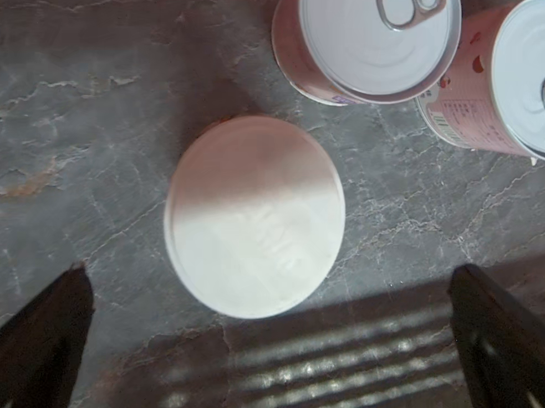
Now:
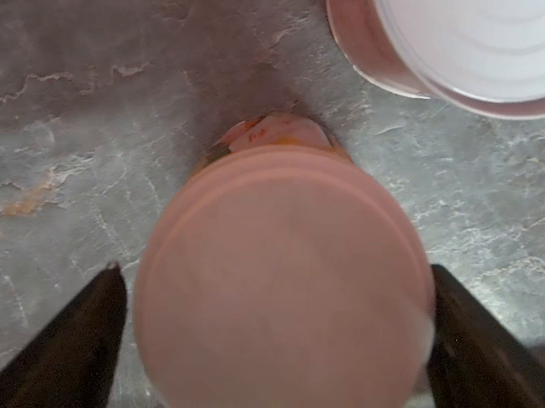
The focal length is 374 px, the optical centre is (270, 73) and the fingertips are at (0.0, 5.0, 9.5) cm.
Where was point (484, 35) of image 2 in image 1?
[365, 56]
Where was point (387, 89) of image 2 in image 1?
[313, 99]
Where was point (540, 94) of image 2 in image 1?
[397, 90]
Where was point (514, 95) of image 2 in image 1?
[383, 90]
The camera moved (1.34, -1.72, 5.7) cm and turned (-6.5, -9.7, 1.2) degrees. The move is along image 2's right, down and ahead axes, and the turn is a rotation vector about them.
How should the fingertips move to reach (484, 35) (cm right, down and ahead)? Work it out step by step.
Same point in image 1: (365, 56)
Lens distortion: small
Without the rotation = (365, 56) rotated by (6.5, 9.7, -1.2) degrees = (437, 8)
Disparity in x = 437 - 484 = -47 px
Pixels from centre = 437 - 270 = 167 px
Depth = (focal length × move right - pixels from centre × move ahead) / disparity = (374 × 1.34 - 167 × 5.7) / (-47) = (501.16 - 951.9) / (-47) = -450.74 / (-47) = 9.6 cm
Right of the camera = (x - centre x) × depth / focal length = (484 - 270) × 9.6 / 374 = 5.5 cm
Down from the camera = (y - centre y) × depth / focal length = (35 - 73) × 9.6 / 374 = -1.0 cm
Offset = (right, down, depth) - fingertips = (5.5, -1.0, 9.6) - (0.0, 5.0, 9.5) = (5.5, -6.0, 0.1) cm
Between the fingers? no
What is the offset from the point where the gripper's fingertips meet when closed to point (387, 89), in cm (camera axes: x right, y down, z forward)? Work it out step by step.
Same point in image 1: (313, 99)
Lens distortion: small
Without the rotation = (313, 99) rotated by (6.5, 9.7, -1.2) degrees = (379, 55)
Disparity in y = 55 - 89 = -34 px
Pixels from centre = 55 - 73 = -18 px
Depth = (focal length × move down - pixels from centre × move ahead) / disparity = (374 × (-1.72) - (-18) × 5.7) / (-34) = (-643.28 - (-102.6)) / (-34) = -540.68 / (-34) = 15.9 cm
Right of the camera = (x - centre x) × depth / focal length = (387 - 270) × 15.9 / 374 = 5.0 cm
Down from the camera = (y - centre y) × depth / focal length = (89 - 73) × 15.9 / 374 = 0.7 cm
Offset = (right, down, depth) - fingertips = (5.0, 0.7, 15.9) - (0.0, 5.0, 9.5) = (5.0, -4.3, 6.4) cm
Between the fingers? no
